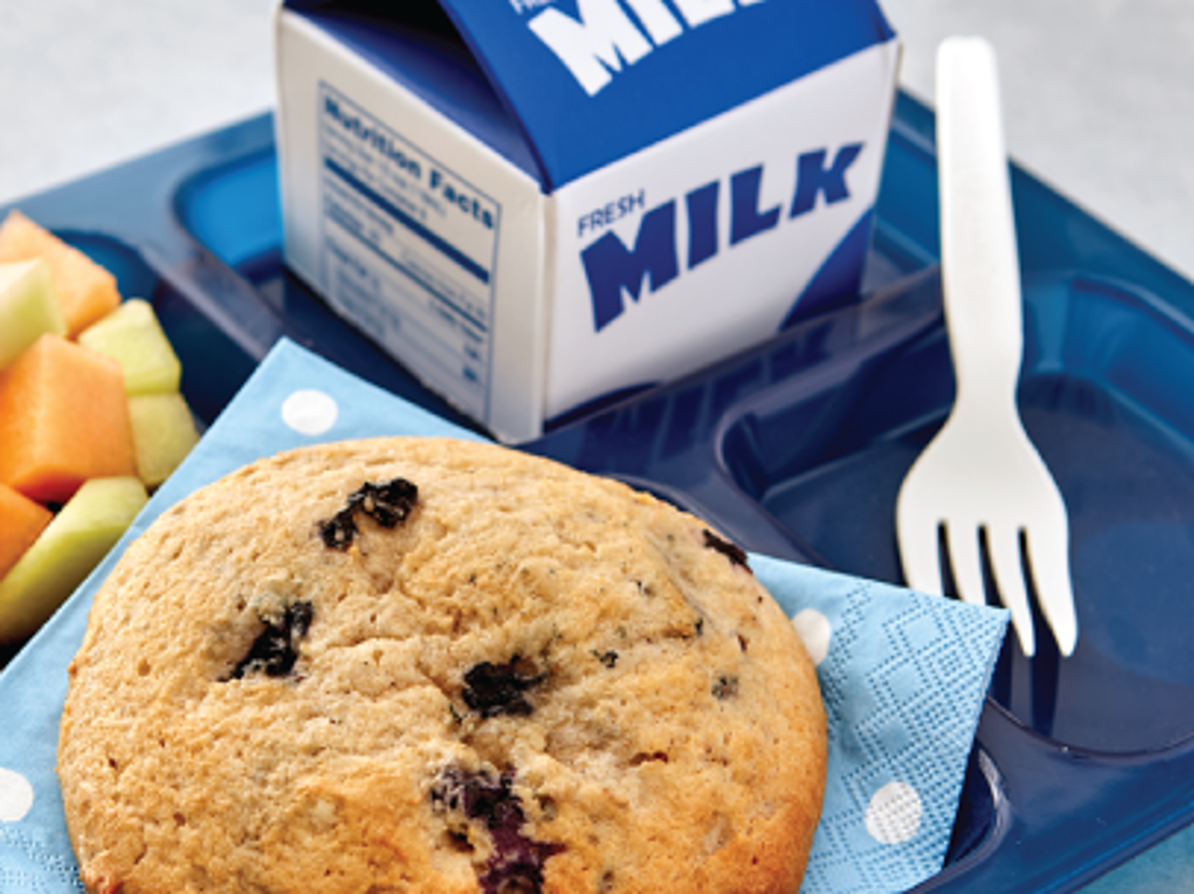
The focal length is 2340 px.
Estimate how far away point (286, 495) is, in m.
0.427
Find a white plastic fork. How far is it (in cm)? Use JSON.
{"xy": [986, 374], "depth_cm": 50.3}
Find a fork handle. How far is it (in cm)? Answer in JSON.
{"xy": [977, 227], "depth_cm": 51.1}
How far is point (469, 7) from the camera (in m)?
0.467
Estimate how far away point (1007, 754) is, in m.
0.433
